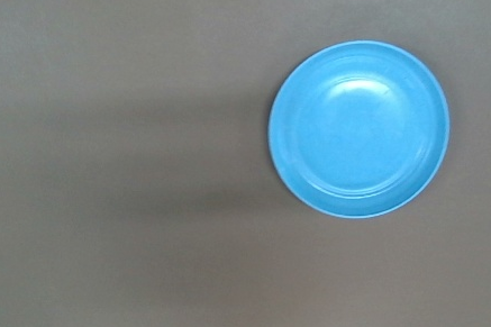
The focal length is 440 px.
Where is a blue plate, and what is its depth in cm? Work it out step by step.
Location: (361, 129)
Edge pixels: (267, 129), (449, 129)
Size in the image = 449 − 267 = 182 px
True size ≈ 19.8 cm
Distance from the camera = focal length × true size ÷ size in the image = 440 × 19.8 ÷ 182 = 47.9 cm
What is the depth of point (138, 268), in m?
0.562
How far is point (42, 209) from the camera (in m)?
0.538
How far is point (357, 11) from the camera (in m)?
0.456
